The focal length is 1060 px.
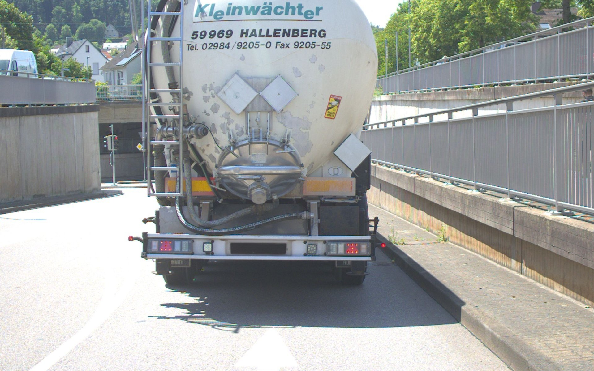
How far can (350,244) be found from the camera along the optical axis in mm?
10468

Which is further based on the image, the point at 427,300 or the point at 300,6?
the point at 427,300

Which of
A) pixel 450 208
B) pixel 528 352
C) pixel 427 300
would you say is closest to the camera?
pixel 528 352

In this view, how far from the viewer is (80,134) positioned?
4824cm

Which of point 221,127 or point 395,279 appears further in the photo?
point 395,279

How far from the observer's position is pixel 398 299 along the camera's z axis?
1196 centimetres

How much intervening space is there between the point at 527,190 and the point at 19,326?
6.29 metres

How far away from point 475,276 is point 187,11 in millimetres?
4792

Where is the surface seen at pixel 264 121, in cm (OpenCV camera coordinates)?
(-30, -58, 1040)

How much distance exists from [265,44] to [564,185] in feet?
11.5

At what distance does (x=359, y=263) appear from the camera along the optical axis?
34.4ft

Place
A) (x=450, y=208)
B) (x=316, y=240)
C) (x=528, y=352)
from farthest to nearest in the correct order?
(x=450, y=208) → (x=316, y=240) → (x=528, y=352)

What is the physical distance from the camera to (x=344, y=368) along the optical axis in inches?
312

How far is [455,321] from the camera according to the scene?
1027 cm

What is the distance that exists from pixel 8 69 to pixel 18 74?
4.27m

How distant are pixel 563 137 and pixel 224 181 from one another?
3.56 metres

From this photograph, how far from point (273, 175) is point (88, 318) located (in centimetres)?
230

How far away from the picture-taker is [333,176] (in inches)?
442

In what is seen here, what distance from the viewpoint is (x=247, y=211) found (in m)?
11.1

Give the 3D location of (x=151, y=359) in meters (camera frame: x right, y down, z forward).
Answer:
(-1.13, 1.38, 8.30)

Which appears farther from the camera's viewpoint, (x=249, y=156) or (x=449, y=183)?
(x=449, y=183)

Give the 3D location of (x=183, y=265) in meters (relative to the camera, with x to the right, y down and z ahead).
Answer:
(-1.31, 0.98, 12.52)

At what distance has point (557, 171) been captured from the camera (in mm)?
11467
